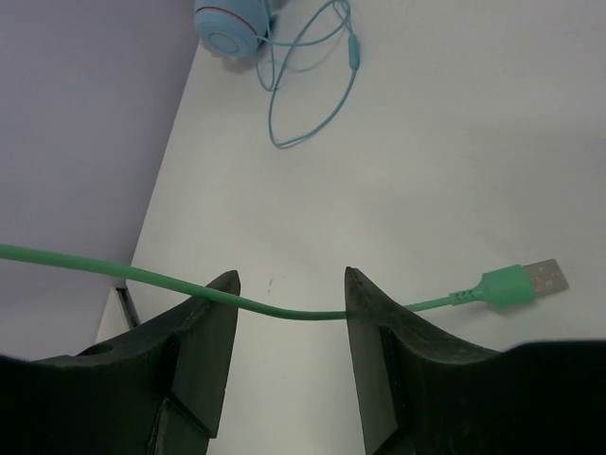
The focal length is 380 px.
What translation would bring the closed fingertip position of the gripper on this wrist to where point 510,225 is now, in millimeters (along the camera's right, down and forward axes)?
(97, -21, 17)

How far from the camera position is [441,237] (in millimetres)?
192

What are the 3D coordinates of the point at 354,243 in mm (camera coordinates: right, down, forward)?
(32, 8, 240)

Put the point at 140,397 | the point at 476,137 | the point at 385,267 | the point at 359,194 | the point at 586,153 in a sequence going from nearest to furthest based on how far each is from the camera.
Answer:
the point at 140,397 < the point at 586,153 < the point at 476,137 < the point at 385,267 < the point at 359,194

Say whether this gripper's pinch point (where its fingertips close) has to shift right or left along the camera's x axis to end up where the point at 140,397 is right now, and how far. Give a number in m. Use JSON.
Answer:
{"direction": "left", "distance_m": 0.022}

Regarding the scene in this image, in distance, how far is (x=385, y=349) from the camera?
0.075 metres

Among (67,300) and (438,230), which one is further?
(67,300)

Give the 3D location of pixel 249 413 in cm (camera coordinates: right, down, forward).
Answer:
(-4.3, 14.3, 29.0)

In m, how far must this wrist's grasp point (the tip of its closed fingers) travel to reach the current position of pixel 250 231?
0.206

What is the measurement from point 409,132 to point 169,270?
0.382 metres

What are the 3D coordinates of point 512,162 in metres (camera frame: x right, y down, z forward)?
(0.096, -0.031, 0.171)

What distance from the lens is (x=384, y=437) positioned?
0.076 m

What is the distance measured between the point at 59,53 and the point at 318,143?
52.6cm

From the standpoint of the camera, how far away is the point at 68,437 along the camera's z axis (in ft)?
0.157

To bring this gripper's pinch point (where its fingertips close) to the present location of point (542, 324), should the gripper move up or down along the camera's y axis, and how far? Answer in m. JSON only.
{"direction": "down", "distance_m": 0.018}

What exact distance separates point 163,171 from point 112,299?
0.892ft

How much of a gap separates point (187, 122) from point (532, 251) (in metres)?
0.524

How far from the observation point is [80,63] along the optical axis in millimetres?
594

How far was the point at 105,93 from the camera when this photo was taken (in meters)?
0.622

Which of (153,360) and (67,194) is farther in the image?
(67,194)

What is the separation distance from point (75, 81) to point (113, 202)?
0.205 m

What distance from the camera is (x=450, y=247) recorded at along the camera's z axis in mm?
187

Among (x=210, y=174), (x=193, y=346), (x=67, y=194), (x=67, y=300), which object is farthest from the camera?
(x=67, y=300)

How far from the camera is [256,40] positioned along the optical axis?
38.7cm

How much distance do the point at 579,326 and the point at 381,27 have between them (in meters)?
0.224

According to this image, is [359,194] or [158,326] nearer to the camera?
[158,326]

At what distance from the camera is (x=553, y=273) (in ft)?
0.487
